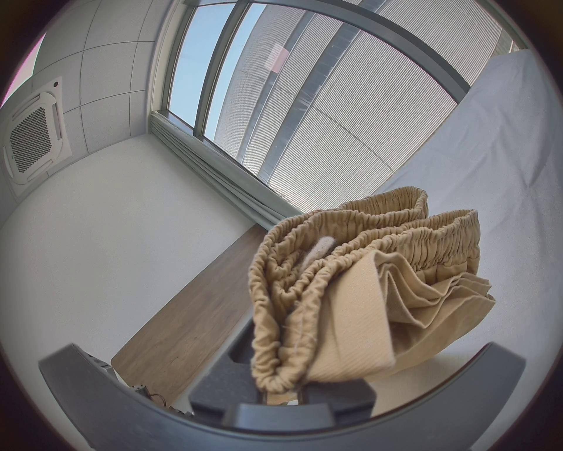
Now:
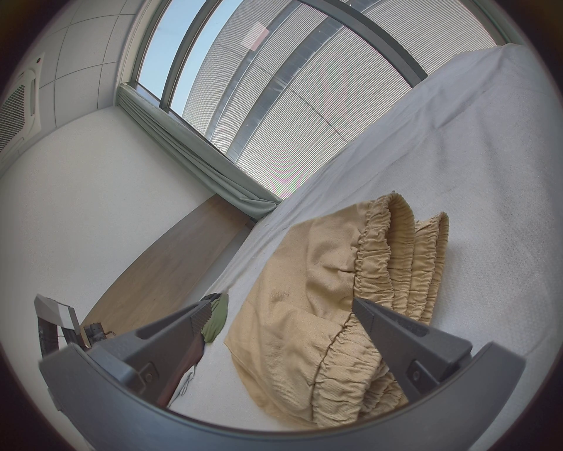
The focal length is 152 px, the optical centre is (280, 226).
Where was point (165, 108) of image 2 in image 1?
[199, 136]
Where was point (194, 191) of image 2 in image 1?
[235, 221]
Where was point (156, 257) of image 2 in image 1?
[197, 292]
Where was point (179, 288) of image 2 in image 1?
[222, 325]
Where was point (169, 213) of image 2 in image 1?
[210, 245]
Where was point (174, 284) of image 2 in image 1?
[216, 321]
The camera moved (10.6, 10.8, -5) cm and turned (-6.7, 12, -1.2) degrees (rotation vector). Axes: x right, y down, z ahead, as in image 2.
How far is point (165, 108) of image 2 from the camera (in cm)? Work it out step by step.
In image 1: (199, 136)
Lens distortion: too large to triangulate
Estimated depth ≈ 109.6 cm
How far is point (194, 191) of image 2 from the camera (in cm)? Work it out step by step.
In image 1: (235, 221)
Lens distortion: too large to triangulate
Estimated depth ≈ 121.6 cm
